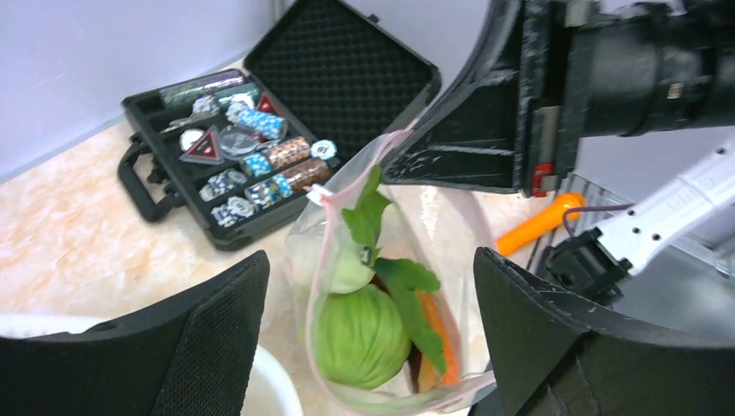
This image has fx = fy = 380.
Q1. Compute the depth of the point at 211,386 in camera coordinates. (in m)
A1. approximately 0.094 m

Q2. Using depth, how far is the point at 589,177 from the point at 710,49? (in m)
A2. approximately 0.628 m

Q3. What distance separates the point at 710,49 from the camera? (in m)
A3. approximately 0.166 m

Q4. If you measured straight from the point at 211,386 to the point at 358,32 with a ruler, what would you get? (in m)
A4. approximately 0.631 m

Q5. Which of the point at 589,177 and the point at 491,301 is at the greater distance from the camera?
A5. the point at 589,177

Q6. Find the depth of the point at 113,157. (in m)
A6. approximately 0.595 m

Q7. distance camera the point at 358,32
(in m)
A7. approximately 0.626 m

